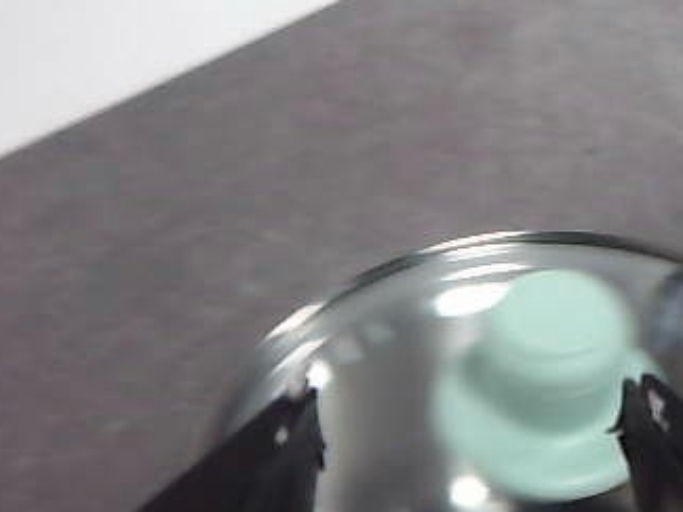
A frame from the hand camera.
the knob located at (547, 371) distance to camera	7.5 in
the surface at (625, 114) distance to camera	23.4 in
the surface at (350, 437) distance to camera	10.2 in
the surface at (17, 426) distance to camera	17.7 in
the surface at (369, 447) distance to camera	10.3 in
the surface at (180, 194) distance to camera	22.7 in
